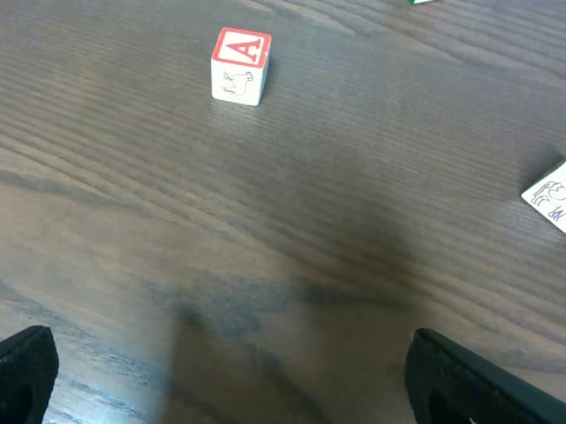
- check: width of the red-outlined block at pixel (242, 47) < 70mm? (Y/N)
- Y
- How much distance separates the camera from the red-outlined block at pixel (242, 47)? [mm] A rough figure will do.
- 220mm
